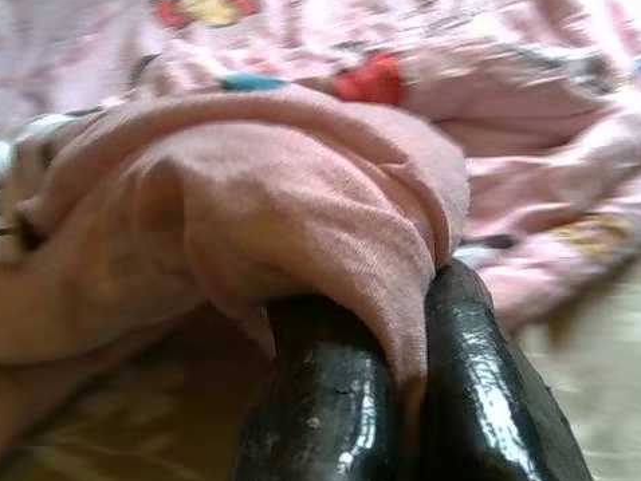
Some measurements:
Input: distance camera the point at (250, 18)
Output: around 58.3 centimetres
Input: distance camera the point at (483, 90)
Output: around 44.5 centimetres
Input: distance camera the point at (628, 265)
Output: around 42.6 centimetres
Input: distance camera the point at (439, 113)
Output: around 44.5 centimetres
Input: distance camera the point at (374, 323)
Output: around 6.0 centimetres
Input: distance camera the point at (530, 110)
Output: around 45.7 centimetres
